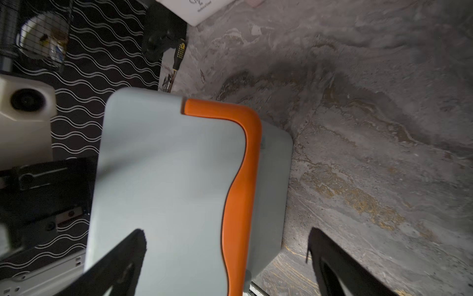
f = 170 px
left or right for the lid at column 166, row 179 Left
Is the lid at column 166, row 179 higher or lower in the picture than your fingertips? Higher
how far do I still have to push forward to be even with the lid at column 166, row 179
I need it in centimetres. 6.1cm
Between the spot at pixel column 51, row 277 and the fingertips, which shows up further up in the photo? The fingertips
